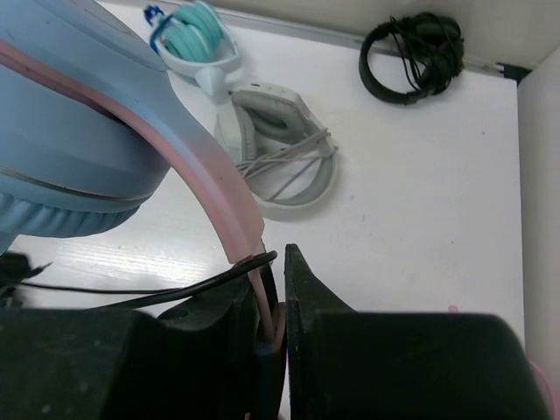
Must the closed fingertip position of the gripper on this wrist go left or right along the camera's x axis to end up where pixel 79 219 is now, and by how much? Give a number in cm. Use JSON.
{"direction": "left", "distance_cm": 5.0}

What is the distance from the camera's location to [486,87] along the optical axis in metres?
0.645

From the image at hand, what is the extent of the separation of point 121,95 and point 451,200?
58.3 cm

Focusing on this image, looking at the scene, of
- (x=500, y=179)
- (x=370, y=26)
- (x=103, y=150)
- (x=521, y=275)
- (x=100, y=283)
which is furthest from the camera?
(x=370, y=26)

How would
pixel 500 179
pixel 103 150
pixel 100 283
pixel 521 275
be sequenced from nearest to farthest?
pixel 103 150 → pixel 100 283 → pixel 521 275 → pixel 500 179

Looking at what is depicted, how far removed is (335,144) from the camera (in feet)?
1.930

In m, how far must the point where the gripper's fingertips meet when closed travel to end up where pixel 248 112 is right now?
0.408

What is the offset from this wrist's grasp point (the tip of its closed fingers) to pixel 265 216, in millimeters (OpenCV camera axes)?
(-29, -5, 395)

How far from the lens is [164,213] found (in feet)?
1.752

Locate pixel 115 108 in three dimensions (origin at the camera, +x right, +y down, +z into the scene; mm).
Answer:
(-42, -24, 83)

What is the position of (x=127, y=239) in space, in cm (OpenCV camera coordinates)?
(-24.4, 4.8, 51.9)

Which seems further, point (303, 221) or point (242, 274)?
point (303, 221)

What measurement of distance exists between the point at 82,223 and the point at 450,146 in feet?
2.051

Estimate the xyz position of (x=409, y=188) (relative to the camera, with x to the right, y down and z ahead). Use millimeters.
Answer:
(205, -32, 575)

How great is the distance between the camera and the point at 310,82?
62.1cm

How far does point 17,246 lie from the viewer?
50.6cm

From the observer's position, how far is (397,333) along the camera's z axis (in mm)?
34

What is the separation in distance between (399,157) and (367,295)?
0.242 m

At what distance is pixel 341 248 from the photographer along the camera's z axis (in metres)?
0.538

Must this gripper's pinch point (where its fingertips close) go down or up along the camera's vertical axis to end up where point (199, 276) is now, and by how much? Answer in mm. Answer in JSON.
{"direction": "down", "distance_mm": 84}

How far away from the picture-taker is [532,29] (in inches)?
22.88

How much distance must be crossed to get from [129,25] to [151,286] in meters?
0.481

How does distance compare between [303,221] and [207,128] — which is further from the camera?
[207,128]

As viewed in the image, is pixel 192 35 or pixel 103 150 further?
pixel 192 35

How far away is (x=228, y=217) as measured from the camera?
0.309ft

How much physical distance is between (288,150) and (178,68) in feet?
0.784
